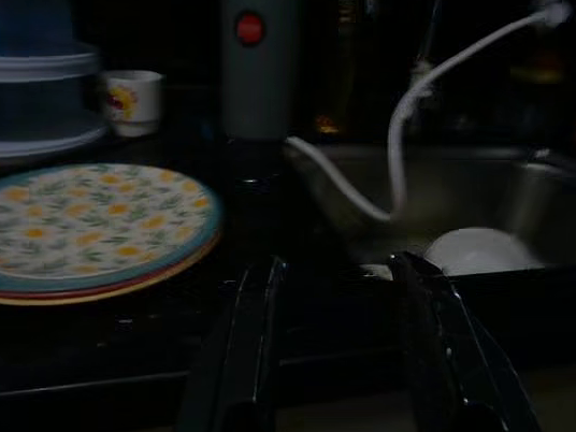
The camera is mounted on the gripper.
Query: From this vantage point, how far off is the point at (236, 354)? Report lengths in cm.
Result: approx. 7 cm
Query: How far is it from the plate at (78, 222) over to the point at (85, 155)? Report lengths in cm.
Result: approx. 21 cm
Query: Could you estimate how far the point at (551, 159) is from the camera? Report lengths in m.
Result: approx. 0.78 m
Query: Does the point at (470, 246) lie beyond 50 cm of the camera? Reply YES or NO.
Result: YES
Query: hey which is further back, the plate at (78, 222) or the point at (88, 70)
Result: the point at (88, 70)
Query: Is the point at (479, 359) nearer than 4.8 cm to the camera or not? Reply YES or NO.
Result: NO
